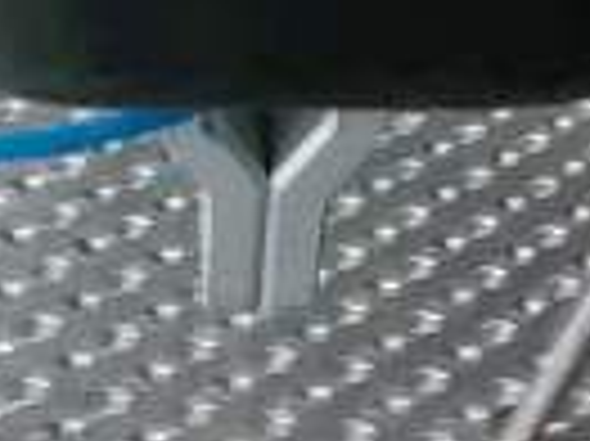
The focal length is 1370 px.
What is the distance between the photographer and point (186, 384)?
1.104 ft

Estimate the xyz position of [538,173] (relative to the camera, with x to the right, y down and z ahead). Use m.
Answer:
(0.073, -0.014, 0.422)

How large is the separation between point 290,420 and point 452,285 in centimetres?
6.9

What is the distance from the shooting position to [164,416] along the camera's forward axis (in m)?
0.33

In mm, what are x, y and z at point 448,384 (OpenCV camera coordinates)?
(39, 42, 356)

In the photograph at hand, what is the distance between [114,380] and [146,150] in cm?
8.5

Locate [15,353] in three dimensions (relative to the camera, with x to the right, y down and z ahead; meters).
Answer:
(-0.069, 0.033, 0.332)

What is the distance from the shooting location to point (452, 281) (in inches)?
15.05

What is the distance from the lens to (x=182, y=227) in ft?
1.23

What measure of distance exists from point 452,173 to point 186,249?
0.297 feet

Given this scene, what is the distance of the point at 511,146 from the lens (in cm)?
42.9

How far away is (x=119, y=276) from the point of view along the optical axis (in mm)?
359

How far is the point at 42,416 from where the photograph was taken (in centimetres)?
32.1

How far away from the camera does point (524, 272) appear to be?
0.39 meters

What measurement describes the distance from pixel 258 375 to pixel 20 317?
0.06 m

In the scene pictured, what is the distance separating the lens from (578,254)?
1.316 feet
